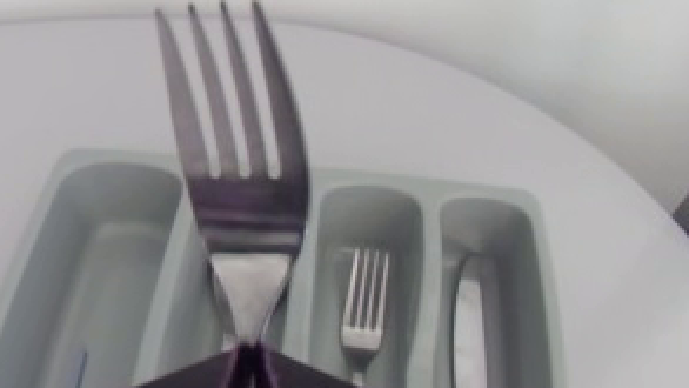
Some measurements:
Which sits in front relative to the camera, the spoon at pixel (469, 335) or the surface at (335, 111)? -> Closer: the spoon at pixel (469, 335)
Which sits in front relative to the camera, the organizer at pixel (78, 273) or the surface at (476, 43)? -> Closer: the organizer at pixel (78, 273)
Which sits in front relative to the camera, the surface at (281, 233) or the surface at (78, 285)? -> Closer: the surface at (281, 233)
